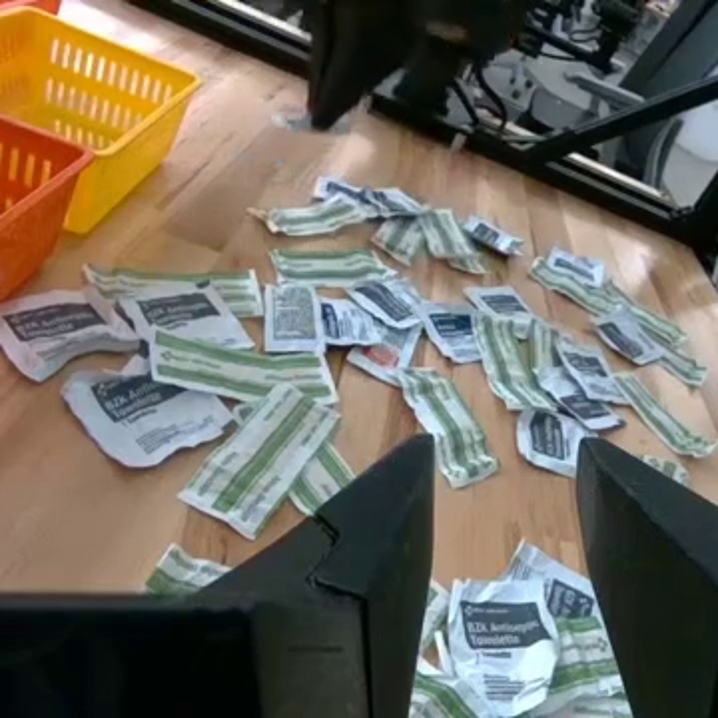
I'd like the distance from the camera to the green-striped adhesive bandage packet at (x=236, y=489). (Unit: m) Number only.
0.267

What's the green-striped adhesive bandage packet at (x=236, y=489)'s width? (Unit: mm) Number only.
34

